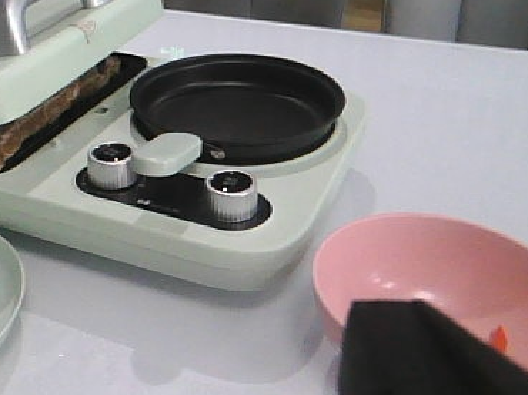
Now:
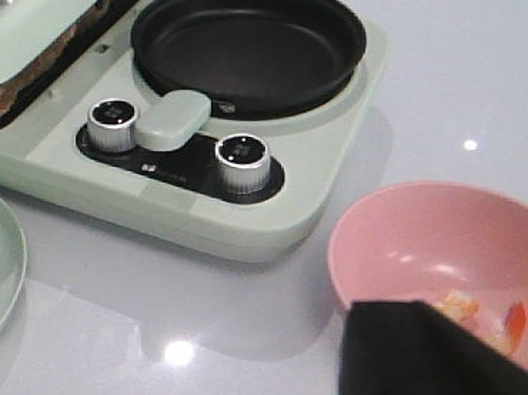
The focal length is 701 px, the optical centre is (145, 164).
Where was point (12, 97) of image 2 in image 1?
[17, 143]
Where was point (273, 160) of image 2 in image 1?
[260, 196]
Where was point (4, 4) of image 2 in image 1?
[16, 55]
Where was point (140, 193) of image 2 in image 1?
[134, 221]
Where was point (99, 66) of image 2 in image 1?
[99, 123]
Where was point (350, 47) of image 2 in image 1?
[330, 106]
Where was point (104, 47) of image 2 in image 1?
[104, 109]
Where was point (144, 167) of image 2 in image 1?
[139, 201]
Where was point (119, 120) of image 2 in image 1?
[116, 158]
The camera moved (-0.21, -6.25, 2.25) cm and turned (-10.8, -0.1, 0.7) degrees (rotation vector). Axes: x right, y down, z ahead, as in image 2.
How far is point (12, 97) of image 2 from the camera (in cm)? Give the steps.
In image 1: (17, 143)
Lens distortion: small
Corrected for the turn = (17, 143) rotated by (10.8, 0.1, -0.7) degrees = (14, 10)
Parallax in y = 10 - 97 = -87 px
Pixels from centre = 10 - 164 = -154 px
Depth = (focal length × move down - pixels from centre × move ahead) / parallax = (701 × (-6.25) - (-154) × 2.25) / (-87) = (-4381.25 - (-346.5)) / (-87) = -4034.75 / (-87) = 46.4 cm
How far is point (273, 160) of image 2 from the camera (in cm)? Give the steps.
In image 1: (260, 196)
Lens distortion: small
Corrected for the turn = (260, 196) rotated by (10.8, 0.1, -0.7) degrees = (262, 62)
Parallax in y = 62 - 160 = -98 px
Pixels from centre = 62 - 164 = -102 px
Depth = (focal length × move down - pixels from centre × move ahead) / parallax = (701 × (-6.25) - (-102) × 2.25) / (-98) = (-4381.25 - (-229.5)) / (-98) = -4151.75 / (-98) = 42.4 cm
